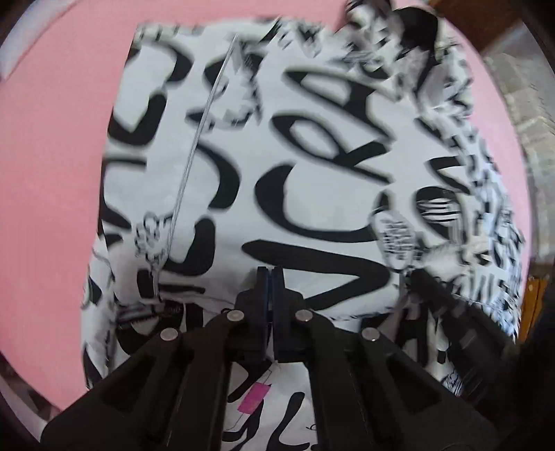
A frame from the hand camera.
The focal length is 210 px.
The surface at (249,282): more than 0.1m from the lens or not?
yep

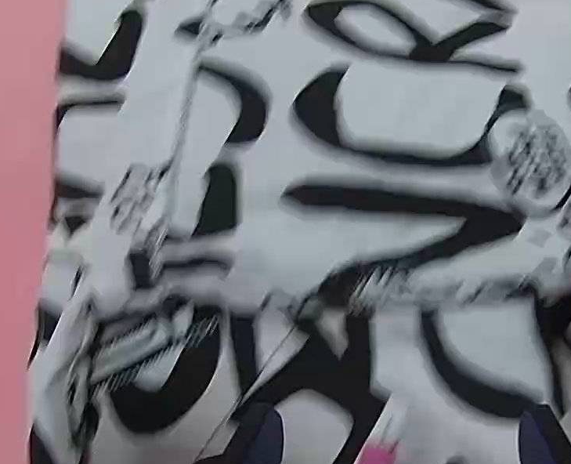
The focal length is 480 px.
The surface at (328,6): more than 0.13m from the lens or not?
yep

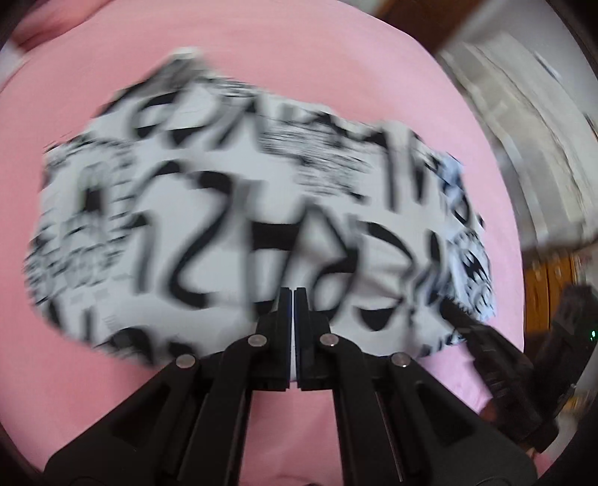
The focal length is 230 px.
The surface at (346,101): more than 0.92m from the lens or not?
nope

